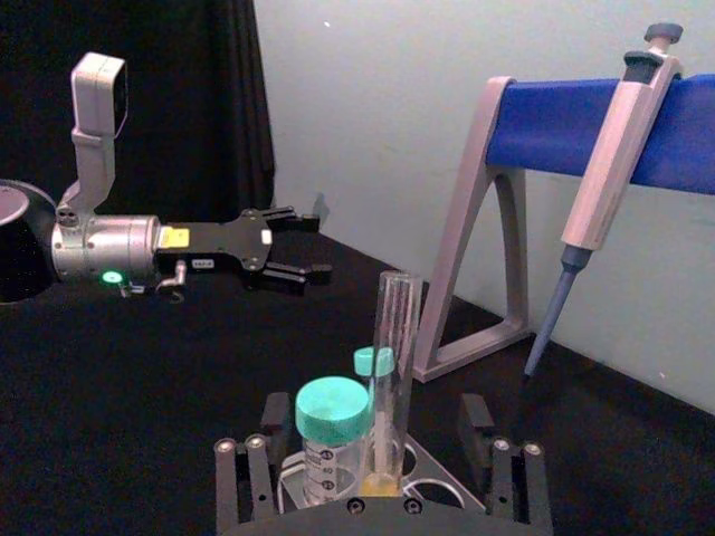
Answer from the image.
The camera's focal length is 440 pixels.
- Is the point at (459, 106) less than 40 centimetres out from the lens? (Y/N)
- N
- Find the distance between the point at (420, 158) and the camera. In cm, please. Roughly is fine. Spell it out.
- Sixty-one centimetres
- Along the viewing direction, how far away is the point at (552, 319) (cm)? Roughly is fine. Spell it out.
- Thirty centimetres
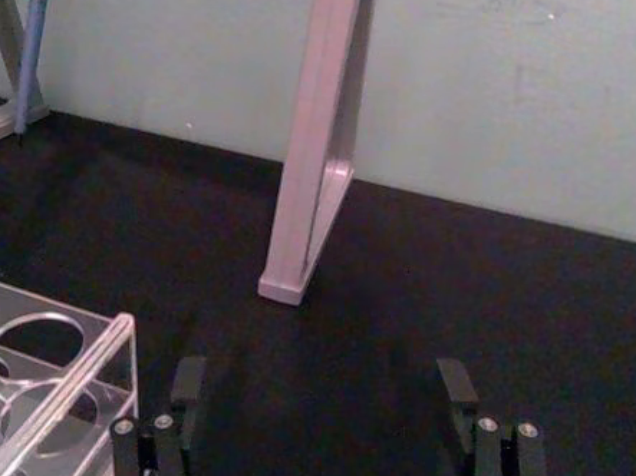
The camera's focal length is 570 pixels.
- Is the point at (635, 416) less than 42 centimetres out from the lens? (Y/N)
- Y
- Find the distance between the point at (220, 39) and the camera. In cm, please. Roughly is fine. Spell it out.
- Forty-four centimetres
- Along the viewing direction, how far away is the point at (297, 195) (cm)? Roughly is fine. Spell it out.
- Thirty-one centimetres
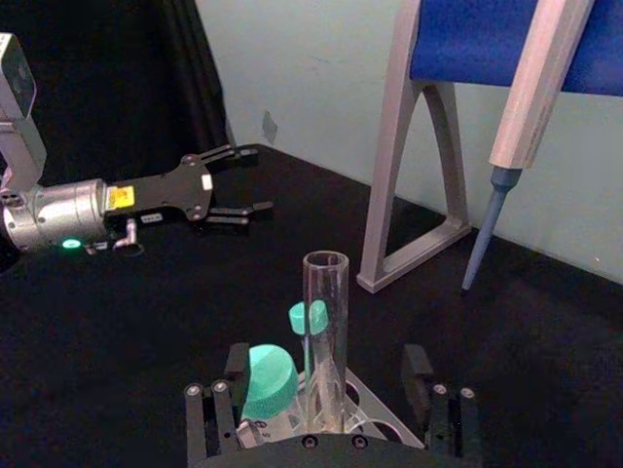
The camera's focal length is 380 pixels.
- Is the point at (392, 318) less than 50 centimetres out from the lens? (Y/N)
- Y
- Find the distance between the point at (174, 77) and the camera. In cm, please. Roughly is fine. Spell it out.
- Eighty-eight centimetres
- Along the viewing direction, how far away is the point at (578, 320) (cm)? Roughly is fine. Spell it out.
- Thirty-three centimetres
